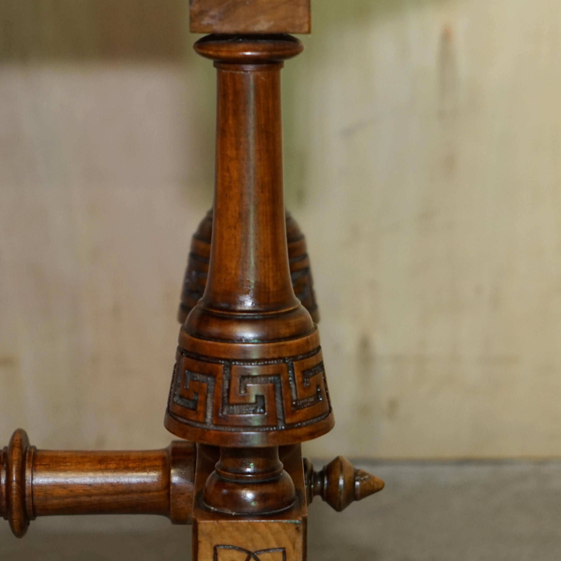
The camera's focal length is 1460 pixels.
1. gripper aperture needed for the bulbous turned base at (249, 483)? Answer in a sentence.
It measures about 1.9 inches.
2. longest dimension the tapered wooden shaft at (249, 278)
Tell me briefly.
Approximately 8.3 inches.
3. The wooden finial width? Tell me briefly.
Looks like 1.3 inches.
4. Give me the longest visible dimension of the wooden finial. Tell me briefly.
1.8 inches or so.
